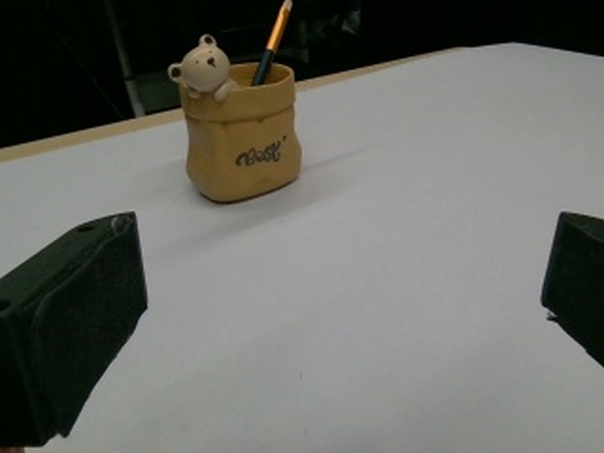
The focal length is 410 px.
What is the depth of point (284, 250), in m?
0.24
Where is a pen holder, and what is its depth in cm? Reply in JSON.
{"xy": [244, 146], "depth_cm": 26.8}
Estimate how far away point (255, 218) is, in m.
0.27
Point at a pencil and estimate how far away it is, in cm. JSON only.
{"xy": [267, 61], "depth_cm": 29.4}
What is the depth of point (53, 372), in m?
0.06
